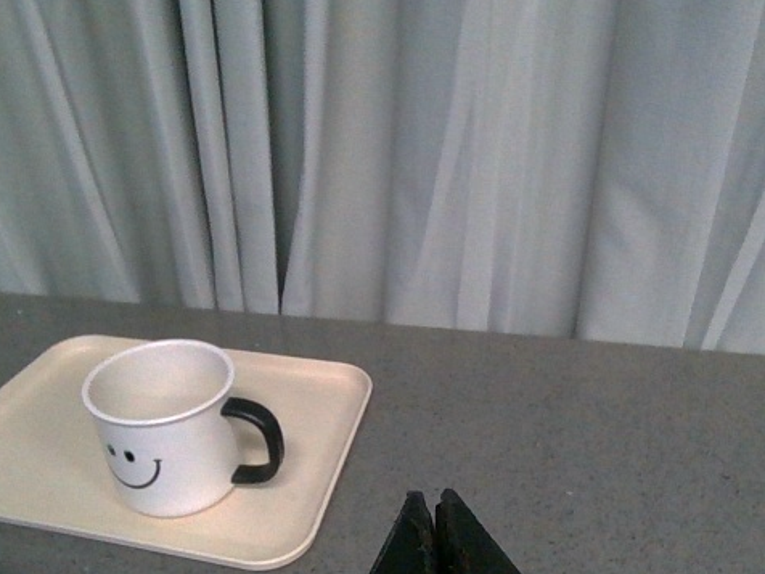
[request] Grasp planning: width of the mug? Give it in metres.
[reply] Measured across, the mug comes to 0.092 m.
